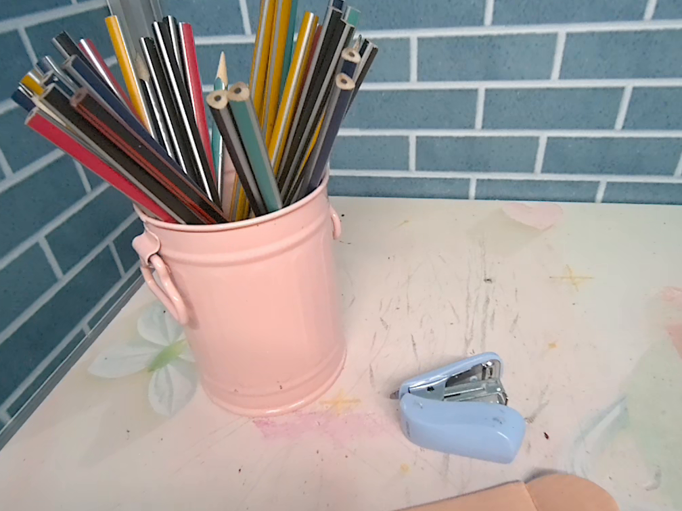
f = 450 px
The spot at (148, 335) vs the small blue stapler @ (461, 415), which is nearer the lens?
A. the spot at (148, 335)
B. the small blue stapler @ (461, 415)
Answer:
B. the small blue stapler @ (461, 415)
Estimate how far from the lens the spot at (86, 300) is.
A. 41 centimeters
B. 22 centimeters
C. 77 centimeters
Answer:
A. 41 centimeters
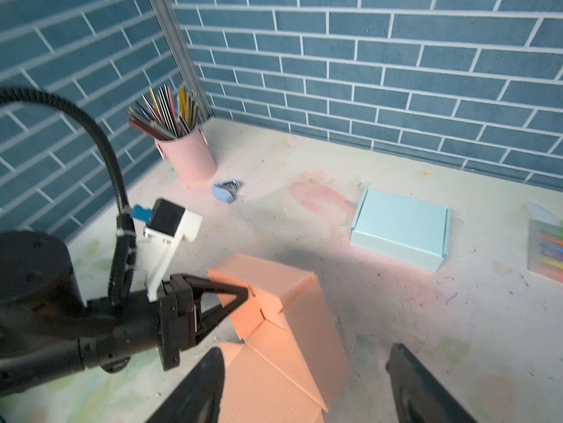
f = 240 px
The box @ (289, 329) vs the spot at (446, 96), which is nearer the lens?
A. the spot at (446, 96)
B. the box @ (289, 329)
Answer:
B. the box @ (289, 329)
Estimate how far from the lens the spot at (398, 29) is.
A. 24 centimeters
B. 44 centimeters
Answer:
B. 44 centimeters
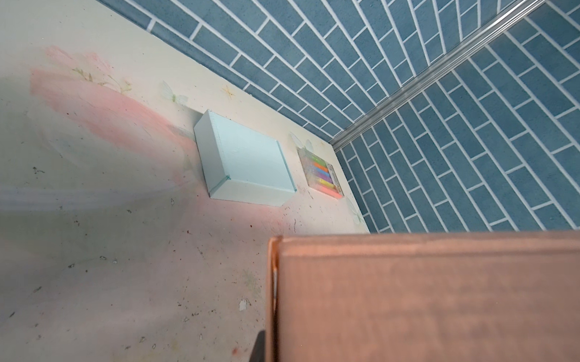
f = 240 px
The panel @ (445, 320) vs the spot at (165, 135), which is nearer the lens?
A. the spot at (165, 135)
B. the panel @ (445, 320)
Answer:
B. the panel @ (445, 320)
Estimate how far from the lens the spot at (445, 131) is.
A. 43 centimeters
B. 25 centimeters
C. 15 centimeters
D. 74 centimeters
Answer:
D. 74 centimeters
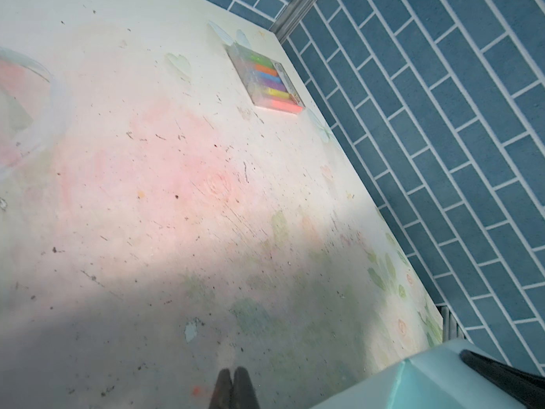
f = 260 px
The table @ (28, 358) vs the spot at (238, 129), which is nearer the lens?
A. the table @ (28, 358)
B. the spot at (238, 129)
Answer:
A. the table @ (28, 358)
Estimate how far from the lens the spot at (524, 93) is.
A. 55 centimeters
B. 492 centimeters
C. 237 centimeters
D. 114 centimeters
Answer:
A. 55 centimeters
